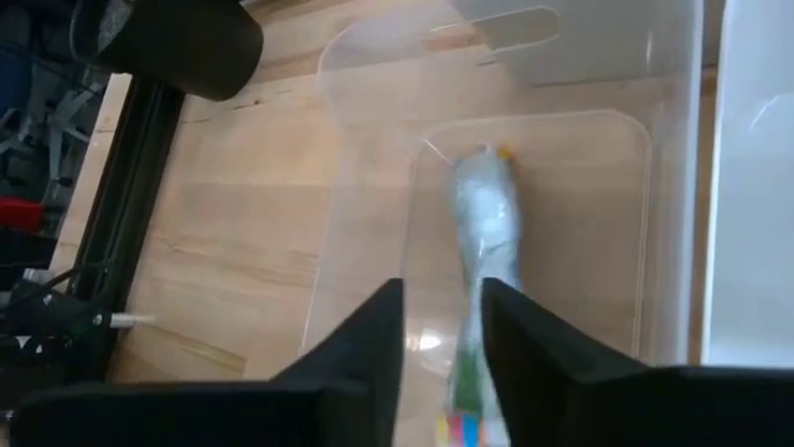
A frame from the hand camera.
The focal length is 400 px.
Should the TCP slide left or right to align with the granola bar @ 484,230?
right
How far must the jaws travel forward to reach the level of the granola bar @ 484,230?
7.1 centimeters
